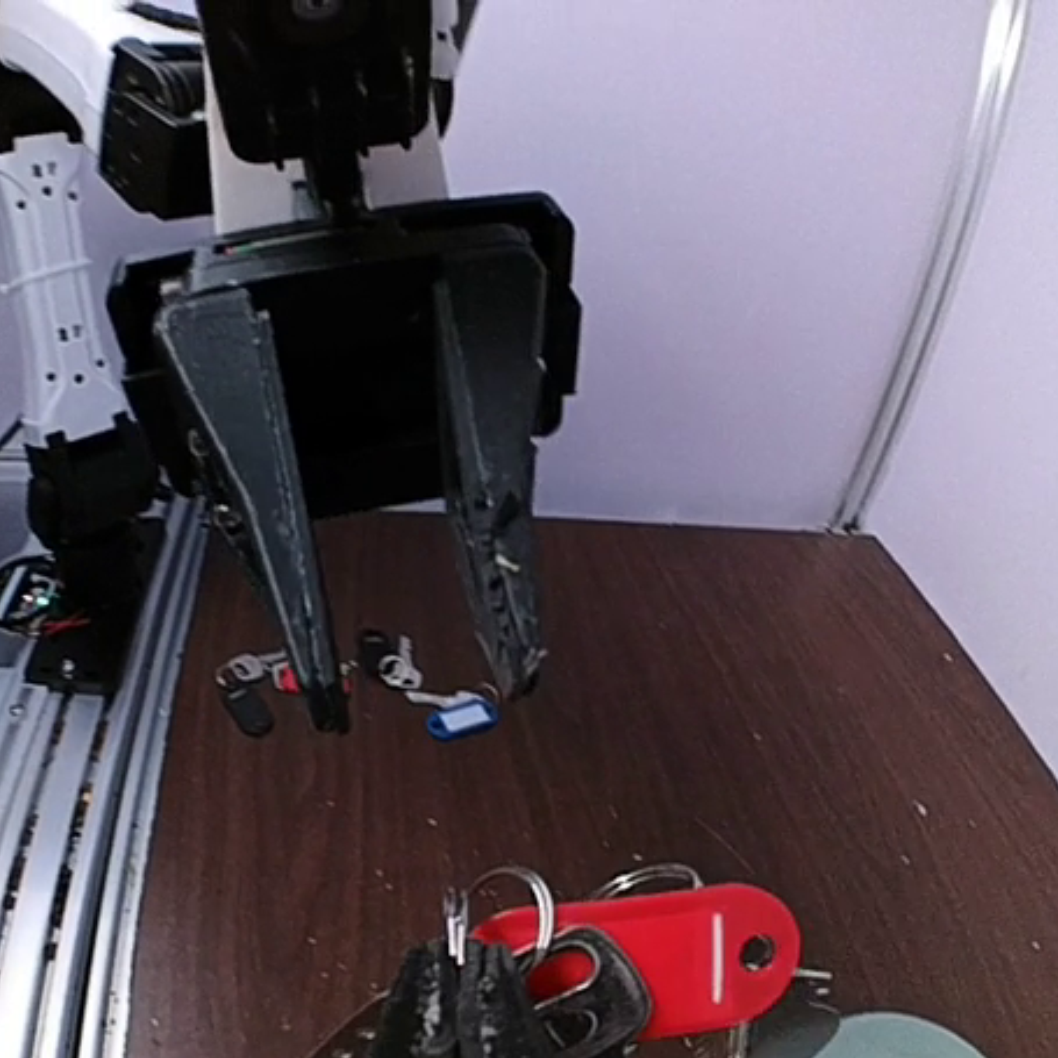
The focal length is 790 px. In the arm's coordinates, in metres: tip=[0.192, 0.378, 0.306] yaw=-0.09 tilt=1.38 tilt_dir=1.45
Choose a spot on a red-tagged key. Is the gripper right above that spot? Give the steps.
Red-tagged key: at (670, 959)
Where the gripper would land: below the picture
Error right in the picture ≈ 0.028 m
Error up in the picture ≈ 0.002 m
Picture right, in the arm's axes = (cos(yaw), sin(yaw)) = (cos(-0.09), sin(-0.09)) = (0.996, -0.090)
Picture up, in the arm's axes = (-sin(yaw), cos(yaw)) = (0.090, 0.996)
Move = error right * picture right + error up * picture up = 0.028 * (0.996, -0.090) + 0.002 * (0.090, 0.996) = (0.028, -0.001) m
Goal = tip + move = (0.192, 0.378) + (0.028, -0.001) = (0.220, 0.377) m
Length of the move = sqrt(0.028^2 + (-0.001)^2) = 0.028 m
Lined up (within 0.02 m)? 0.028 >= 0.02, so no
